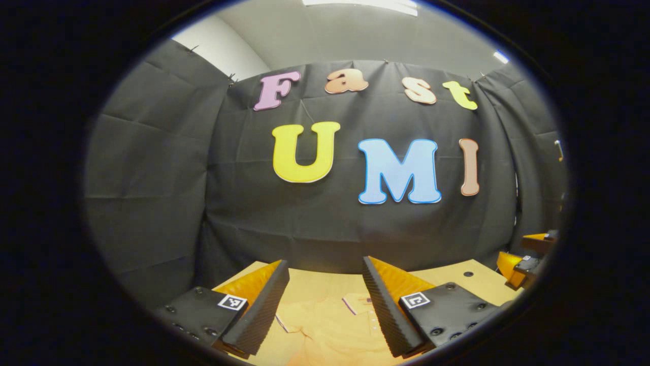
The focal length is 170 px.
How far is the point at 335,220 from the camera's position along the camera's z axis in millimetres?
680

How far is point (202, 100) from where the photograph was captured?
2.250 feet

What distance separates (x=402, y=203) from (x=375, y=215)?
130 mm

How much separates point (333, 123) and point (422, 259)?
2.785ft

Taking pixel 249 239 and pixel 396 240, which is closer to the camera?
pixel 396 240

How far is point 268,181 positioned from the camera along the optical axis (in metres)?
0.752

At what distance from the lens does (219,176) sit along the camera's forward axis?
2.668 feet

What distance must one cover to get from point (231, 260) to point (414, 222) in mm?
1013

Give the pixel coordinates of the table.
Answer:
(447,277)

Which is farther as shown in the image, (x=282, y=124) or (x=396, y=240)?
(x=282, y=124)

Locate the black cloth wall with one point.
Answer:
(152, 178)

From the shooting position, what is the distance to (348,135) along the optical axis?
0.702 meters

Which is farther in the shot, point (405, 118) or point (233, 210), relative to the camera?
point (233, 210)

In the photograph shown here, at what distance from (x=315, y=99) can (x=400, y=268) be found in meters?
1.056

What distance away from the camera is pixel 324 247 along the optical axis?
679mm

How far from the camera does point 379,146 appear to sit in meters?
0.655

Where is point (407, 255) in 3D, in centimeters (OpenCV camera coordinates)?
(37.3, 34.8, 60.7)

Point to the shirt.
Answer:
(330, 325)

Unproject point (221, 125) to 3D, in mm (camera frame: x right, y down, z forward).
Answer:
(-674, -460, 831)

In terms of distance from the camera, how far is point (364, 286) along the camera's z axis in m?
0.516
